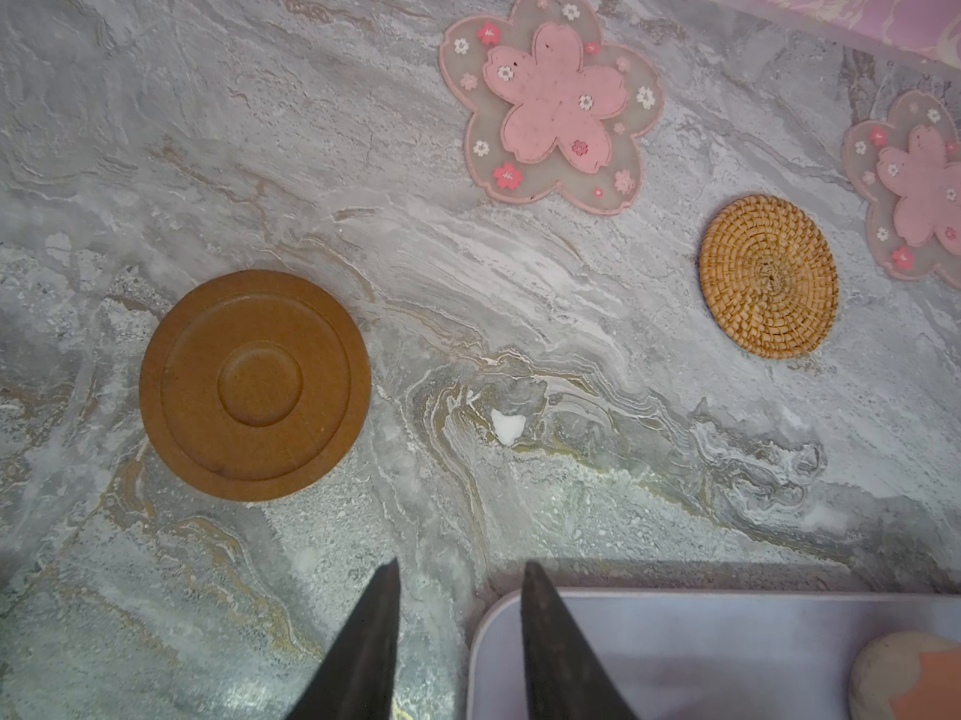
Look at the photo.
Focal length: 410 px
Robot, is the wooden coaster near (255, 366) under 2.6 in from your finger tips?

No.

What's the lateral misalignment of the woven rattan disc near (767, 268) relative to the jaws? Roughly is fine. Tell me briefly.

Close to 8 in to the right.

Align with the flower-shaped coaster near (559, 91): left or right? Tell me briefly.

Should be right.

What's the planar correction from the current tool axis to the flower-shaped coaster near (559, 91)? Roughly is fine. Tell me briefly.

Move 3 in to the right and 4 in up.

